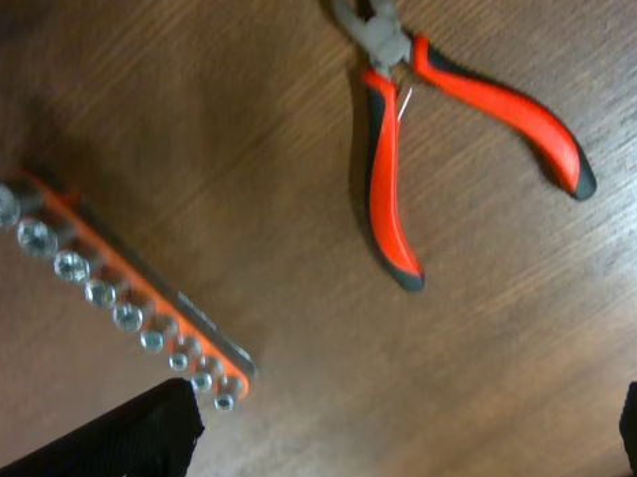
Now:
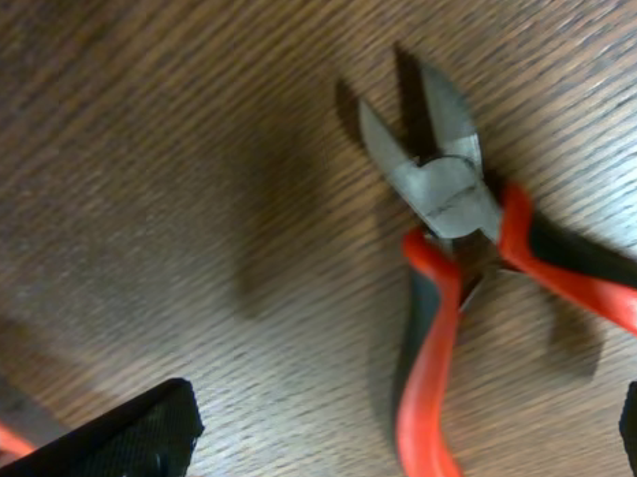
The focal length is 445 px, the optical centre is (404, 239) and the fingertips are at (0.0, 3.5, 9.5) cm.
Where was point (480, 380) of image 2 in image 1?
[422, 185]
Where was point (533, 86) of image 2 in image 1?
out of view
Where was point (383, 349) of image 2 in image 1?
[355, 151]
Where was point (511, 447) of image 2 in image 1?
[451, 241]
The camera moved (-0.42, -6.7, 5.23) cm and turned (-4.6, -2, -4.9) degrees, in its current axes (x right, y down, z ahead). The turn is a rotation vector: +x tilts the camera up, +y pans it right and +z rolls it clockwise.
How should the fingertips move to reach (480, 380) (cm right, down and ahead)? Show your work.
In image 1: (422, 185)
Lens distortion: small
With the camera's turn undone = (422, 185) rotated by (4.6, 2, 4.9) degrees = (444, 151)
Shift in y = 151 − 380 = -229 px
Pixels from centre = 151 − 239 = -88 px
Depth = (focal length × move down − pixels from centre × move ahead) / shift = (445 × (-6.7) − (-88) × 5.23) / (-229) = (-2981.5 − (-460.24)) / (-229) = -2521.26 / (-229) = 11.0 cm
Right of the camera = (x − centre x) × depth / focal length = (480 − 404) × 11.0 / 445 = 1.9 cm
Down from the camera = (y − centre y) × depth / focal length = (380 − 239) × 11.0 / 445 = 3.5 cm
Offset = (right, down, depth) − fingertips = (1.9, 3.5, 11.0) − (0.0, 3.5, 9.5) = (1.9, 0.0, 1.5) cm
If I closed now, would that point be between the fingertips? maybe
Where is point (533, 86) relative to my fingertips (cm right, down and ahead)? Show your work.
In image 1: out of view, so can't triangulate
Depth by eye ≈ 7.9 cm
Right of the camera = (x − centre x) × depth / focal length = (533 − 404) × 7.9 / 445 = 2.3 cm
Down from the camera = (y − centre y) × depth / focal length = (86 − 239) × 7.9 / 445 = -2.7 cm
Offset = (right, down, depth) − fingertips = (2.3, -2.7, 7.9) − (0.0, 3.5, 9.5) = (2.3, -6.2, -1.6) cm
If I closed now, would that point be between the fingertips? no
